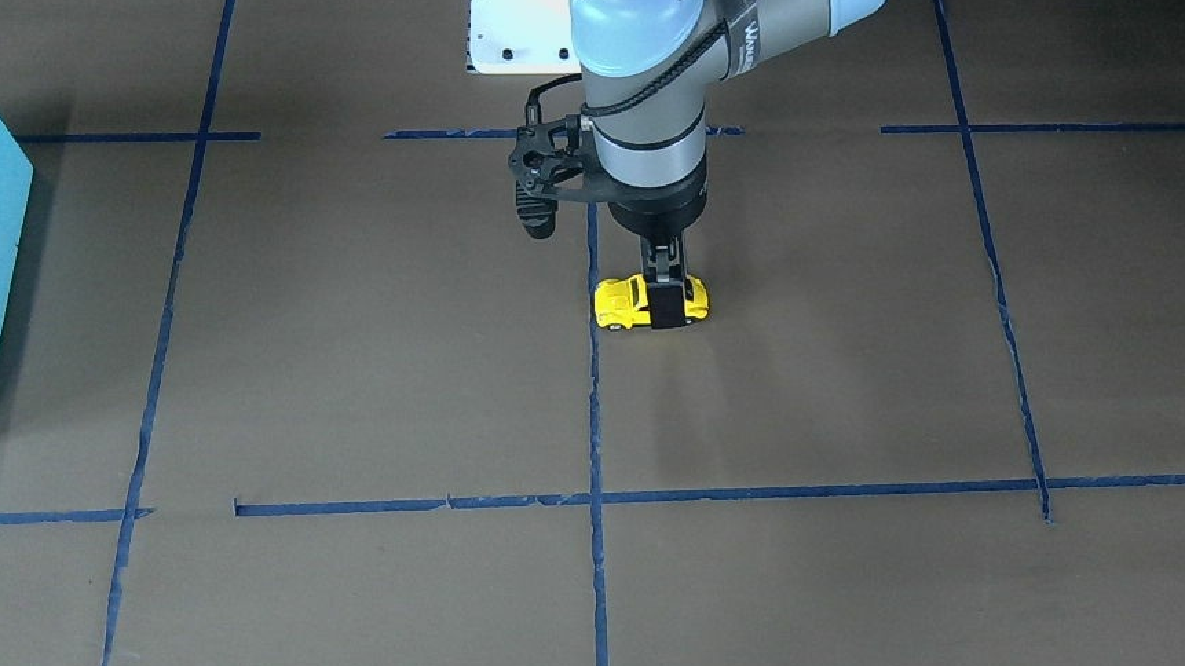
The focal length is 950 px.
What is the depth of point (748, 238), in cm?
95.6
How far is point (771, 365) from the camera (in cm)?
89.6
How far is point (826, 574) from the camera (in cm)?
81.4
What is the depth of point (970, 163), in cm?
100.6
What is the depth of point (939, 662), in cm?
78.7
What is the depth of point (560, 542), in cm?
81.7
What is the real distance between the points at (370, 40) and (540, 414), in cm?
48.0
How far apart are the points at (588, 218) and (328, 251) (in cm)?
25.5
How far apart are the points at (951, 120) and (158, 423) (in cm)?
84.2
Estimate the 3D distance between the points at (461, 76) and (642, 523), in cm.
53.0
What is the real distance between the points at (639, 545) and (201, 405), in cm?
41.4
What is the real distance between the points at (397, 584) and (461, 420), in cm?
15.6
